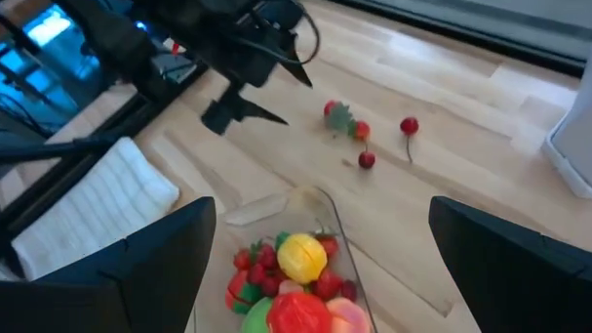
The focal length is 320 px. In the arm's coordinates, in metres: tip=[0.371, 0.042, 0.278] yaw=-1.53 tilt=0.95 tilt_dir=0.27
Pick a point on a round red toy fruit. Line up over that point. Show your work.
Round red toy fruit: pixel (299, 314)
Spot straight below the gripper: (392, 305)
Gap right in the picture: about -0.080 m
Gap up in the picture: about -0.014 m
Picture right, in the arm's axes = (cos(yaw), sin(yaw)) = (cos(-1.53), sin(-1.53)) = (0.041, -0.999)
Picture up, in the arm's axes = (-sin(yaw), cos(yaw)) = (0.999, 0.041)
Move = gap right * picture right + gap up * picture up = -0.080 * (0.041, -0.999) + (-0.014) * (0.999, 0.041) = (-0.017, 0.079) m
Goal = tip + move = (0.371, 0.042) + (-0.017, 0.079) = (0.354, 0.121) m
Distance to move = sqrt((-0.017)^2 + 0.079^2) = 0.081 m
Lined up before the move (within 0.02 m)? 0.081 >= 0.02, so no
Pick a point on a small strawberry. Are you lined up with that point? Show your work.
Small strawberry: pixel (256, 274)
Spot straight below the gripper: (392, 305)
Gap right in the picture: about -0.141 m
Gap up in the picture: about 0.030 m
Picture right, in the arm's axes = (cos(yaw), sin(yaw)) = (cos(-1.53), sin(-1.53)) = (0.041, -0.999)
Picture up, in the arm's axes = (-sin(yaw), cos(yaw)) = (0.999, 0.041)
Move = gap right * picture right + gap up * picture up = -0.141 * (0.041, -0.999) + 0.030 * (0.999, 0.041) = (0.024, 0.142) m
Goal = tip + move = (0.371, 0.042) + (0.024, 0.142) = (0.395, 0.184) m
Distance to move = sqrt(0.024^2 + 0.142^2) = 0.144 m
Lined up (within 0.02 m)? 0.144 >= 0.02, so no
